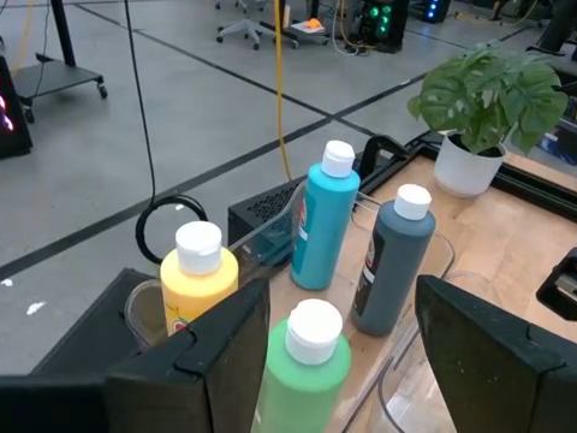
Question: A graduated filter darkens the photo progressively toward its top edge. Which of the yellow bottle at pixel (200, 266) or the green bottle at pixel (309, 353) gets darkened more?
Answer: the yellow bottle

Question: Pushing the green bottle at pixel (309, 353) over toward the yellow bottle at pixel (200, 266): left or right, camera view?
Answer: left

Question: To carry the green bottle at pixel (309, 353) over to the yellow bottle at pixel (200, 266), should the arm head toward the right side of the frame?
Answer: no

